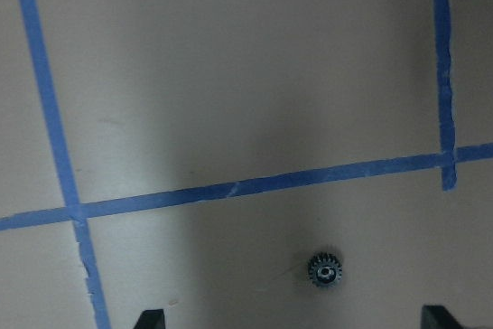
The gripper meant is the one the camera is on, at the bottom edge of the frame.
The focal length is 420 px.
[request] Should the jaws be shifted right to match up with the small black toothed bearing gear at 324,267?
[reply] yes
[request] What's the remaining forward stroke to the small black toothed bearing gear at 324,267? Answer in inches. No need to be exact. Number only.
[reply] 5
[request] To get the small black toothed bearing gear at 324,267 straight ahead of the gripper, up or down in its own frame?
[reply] down
